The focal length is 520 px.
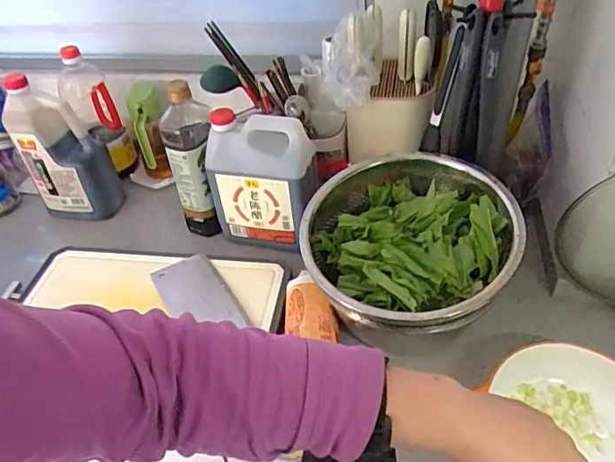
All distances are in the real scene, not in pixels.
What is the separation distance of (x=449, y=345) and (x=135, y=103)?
2.184ft

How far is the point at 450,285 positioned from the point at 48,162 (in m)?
0.69

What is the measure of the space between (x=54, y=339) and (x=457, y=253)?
500 mm

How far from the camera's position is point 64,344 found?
0.864ft

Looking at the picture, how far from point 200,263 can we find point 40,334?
1.946ft

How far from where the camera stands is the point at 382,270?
2.079ft

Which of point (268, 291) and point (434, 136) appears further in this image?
point (268, 291)

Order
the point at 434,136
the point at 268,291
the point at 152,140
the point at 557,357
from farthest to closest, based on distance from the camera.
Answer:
the point at 152,140 > the point at 268,291 > the point at 434,136 > the point at 557,357

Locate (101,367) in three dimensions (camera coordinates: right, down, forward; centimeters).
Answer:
(-11.0, 7.3, 27.8)

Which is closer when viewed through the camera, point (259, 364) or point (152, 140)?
point (259, 364)

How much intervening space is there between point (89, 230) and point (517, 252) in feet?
2.54

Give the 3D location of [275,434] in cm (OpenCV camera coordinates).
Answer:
(-2.0, 13.0, 33.3)

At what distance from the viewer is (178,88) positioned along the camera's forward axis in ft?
2.48

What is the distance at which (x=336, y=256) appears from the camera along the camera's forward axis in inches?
28.90

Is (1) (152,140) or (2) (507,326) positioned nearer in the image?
(2) (507,326)

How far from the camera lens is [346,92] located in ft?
2.56

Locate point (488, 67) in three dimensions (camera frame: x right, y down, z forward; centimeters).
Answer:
(22.9, -20.7, 66.0)

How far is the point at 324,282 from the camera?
24.90 inches

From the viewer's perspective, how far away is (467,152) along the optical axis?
797mm

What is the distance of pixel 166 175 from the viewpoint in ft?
3.51

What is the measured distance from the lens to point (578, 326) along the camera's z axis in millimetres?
753

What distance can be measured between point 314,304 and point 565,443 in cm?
40.7

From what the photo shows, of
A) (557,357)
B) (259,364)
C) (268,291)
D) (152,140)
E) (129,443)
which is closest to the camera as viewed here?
(129,443)
